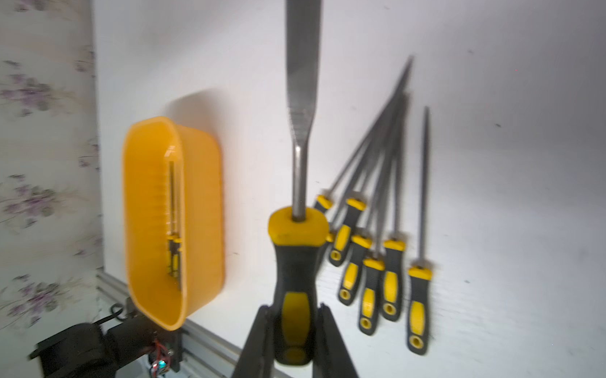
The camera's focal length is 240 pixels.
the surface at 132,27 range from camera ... 18 inches
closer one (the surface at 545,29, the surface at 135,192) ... The surface at 545,29
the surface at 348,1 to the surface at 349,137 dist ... 5 inches
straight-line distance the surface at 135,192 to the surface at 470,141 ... 17 inches
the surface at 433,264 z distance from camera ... 8 inches
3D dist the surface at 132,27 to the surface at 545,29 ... 24 inches
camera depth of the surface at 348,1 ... 9 inches
